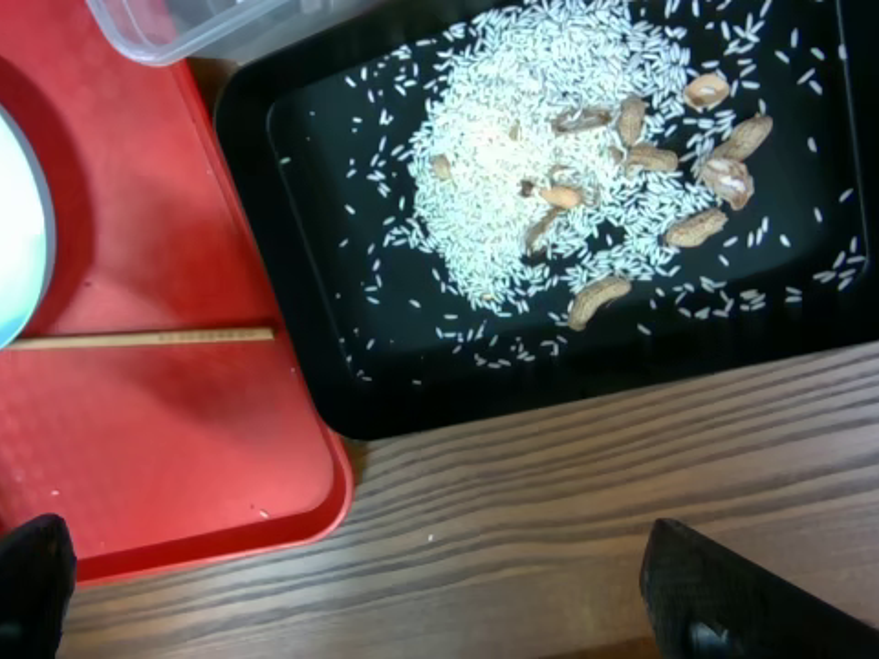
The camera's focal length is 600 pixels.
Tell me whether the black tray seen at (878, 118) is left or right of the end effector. Right
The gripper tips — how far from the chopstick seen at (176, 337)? Roughly 28.0 centimeters
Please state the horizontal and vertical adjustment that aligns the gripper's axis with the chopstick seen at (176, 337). Left 10.8 centimeters, down 8.0 centimeters
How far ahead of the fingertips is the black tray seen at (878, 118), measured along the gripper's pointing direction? Roughly 17.9 centimeters
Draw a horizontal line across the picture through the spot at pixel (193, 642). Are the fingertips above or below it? Above
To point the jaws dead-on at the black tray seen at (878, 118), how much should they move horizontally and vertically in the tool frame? Right 20.7 centimeters, up 5.0 centimeters
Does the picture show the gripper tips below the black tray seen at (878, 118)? Yes
